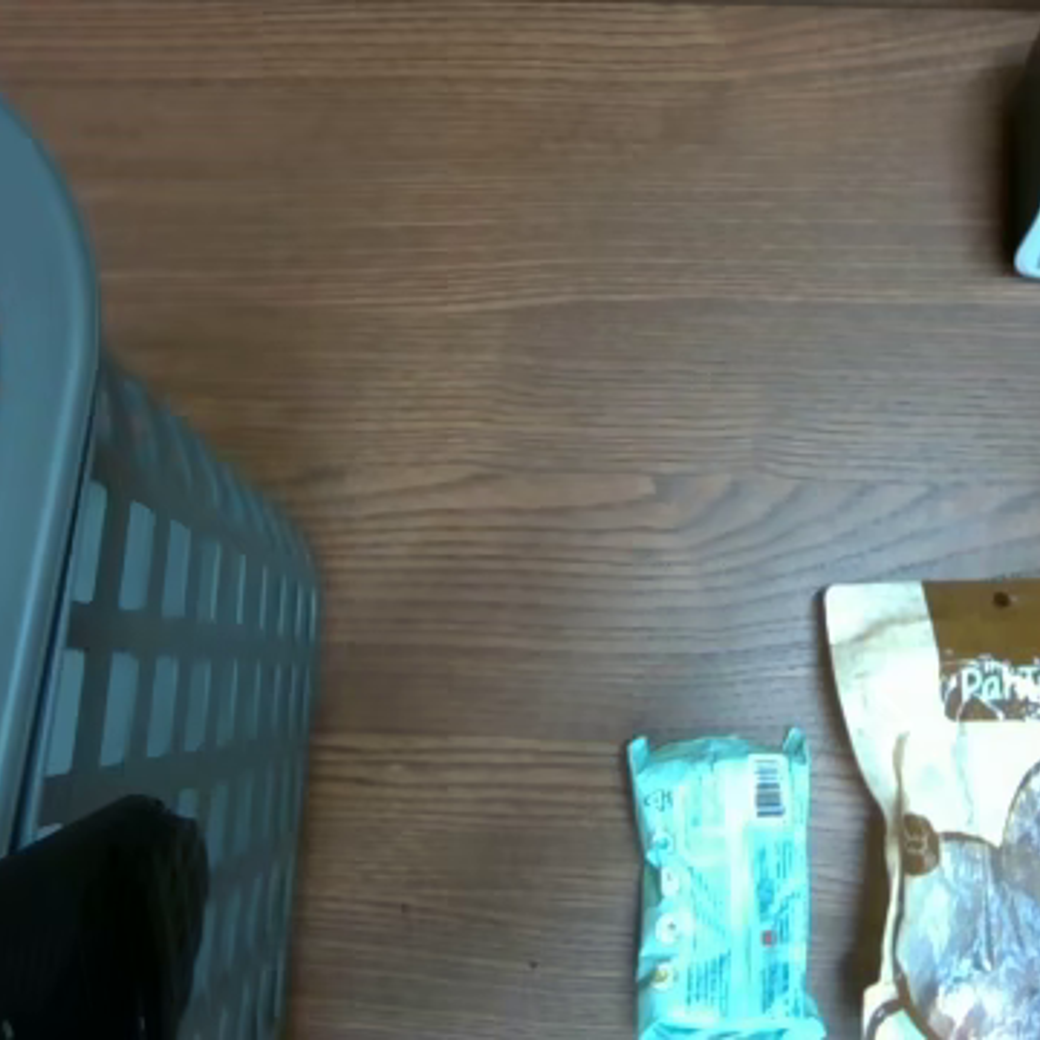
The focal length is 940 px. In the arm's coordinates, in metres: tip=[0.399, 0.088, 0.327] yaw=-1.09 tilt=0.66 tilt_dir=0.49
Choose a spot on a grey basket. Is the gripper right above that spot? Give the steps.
Grey basket: at (13, 587)
Where the gripper would land: (637, 749)
Offset right in the image ≈ -0.088 m
Offset up in the image ≈ 0.030 m
Image right, in the arm's axes = (cos(yaw), sin(yaw)) = (cos(-1.09), sin(-1.09)) = (0.462, -0.887)
Image up, in the arm's axes = (-sin(yaw), cos(yaw)) = (0.887, 0.462)
Move = offset right · image right + offset up · image up = -0.088 · (0.462, -0.887) + 0.030 · (0.887, 0.462) = (-0.014, 0.092) m
Goal = tip + move = (0.399, 0.088) + (-0.014, 0.092) = (0.385, 0.180) m
Distance to move = √((-0.014)² + 0.092²) = 0.093 m
Lined up (within 0.02 m)? 0.093 ≥ 0.02, so no
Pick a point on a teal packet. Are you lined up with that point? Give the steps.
Teal packet: at (720, 790)
Where the gripper would land: (637, 749)
Offset right in the image ≈ 0.036 m
Offset up in the image ≈ -0.016 m
Image right, in the arm's axes = (cos(yaw), sin(yaw)) = (cos(-1.09), sin(-1.09)) = (0.462, -0.887)
Image up, in the arm's axes = (-sin(yaw), cos(yaw)) = (0.887, 0.462)
Move = offset right · image right + offset up · image up = 0.036 · (0.462, -0.887) + (-0.016) · (0.887, 0.462) = (0.002, -0.039) m
Goal = tip + move = (0.399, 0.088) + (0.002, -0.039) = (0.401, 0.049) m
Distance to move = √(0.002² + (-0.039)²) = 0.039 m
Lined up (within 0.02 m)? 0.039 ≥ 0.02, so no
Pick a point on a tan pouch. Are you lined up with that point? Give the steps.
Tan pouch: at (1009, 677)
Where the gripper would land: (637, 749)
Offset right in the image ≈ 0.154 m
Offset up in the image ≈ 0.031 m
Image right, in the arm's axes = (cos(yaw), sin(yaw)) = (cos(-1.09), sin(-1.09)) = (0.462, -0.887)
Image up, in the arm's axes = (-sin(yaw), cos(yaw)) = (0.887, 0.462)
Move = offset right · image right + offset up · image up = 0.154 · (0.462, -0.887) + 0.031 · (0.887, 0.462) = (0.099, -0.122) m
Goal = tip + move = (0.399, 0.088) + (0.099, -0.122) = (0.498, -0.034) m
Distance to move = √(0.099² + (-0.122)²) = 0.157 m
Lined up (within 0.02 m)? 0.157 ≥ 0.02, so no
